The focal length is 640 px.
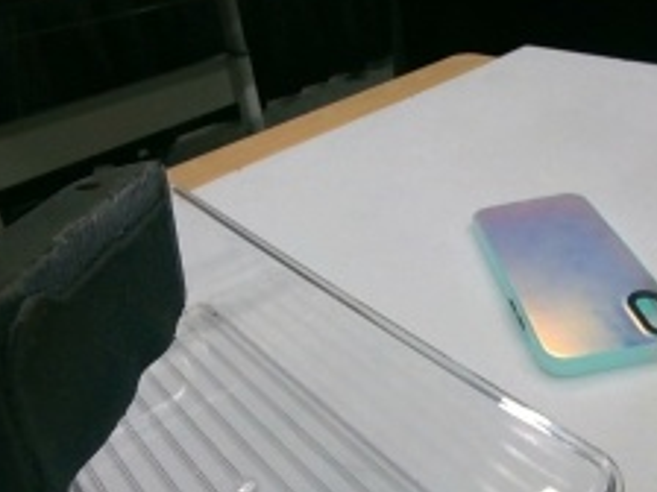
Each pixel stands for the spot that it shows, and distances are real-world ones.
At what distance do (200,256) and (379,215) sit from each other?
0.394 feet

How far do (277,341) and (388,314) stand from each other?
0.06 meters

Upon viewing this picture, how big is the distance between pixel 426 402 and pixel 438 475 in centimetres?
3.9

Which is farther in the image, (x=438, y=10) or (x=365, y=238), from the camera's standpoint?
(x=438, y=10)

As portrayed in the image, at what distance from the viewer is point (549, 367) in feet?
0.91

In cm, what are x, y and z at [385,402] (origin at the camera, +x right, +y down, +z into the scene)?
(2.6, 6.9, 28.2)

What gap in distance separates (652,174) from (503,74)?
0.26m

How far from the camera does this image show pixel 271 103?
98.56 inches

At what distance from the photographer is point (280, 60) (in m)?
2.47

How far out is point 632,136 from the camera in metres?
0.48

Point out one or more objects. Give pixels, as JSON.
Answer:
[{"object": "long clear plastic tray", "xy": [318, 446]}]

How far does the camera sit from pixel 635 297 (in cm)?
29.7

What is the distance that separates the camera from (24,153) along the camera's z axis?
168.5 centimetres

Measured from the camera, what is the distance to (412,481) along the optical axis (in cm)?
24.5

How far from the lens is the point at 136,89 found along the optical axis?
1800 millimetres

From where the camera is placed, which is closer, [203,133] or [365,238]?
[365,238]

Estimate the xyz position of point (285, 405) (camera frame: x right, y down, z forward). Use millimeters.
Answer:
(-17, 70, 292)

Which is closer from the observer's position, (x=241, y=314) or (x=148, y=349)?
(x=148, y=349)
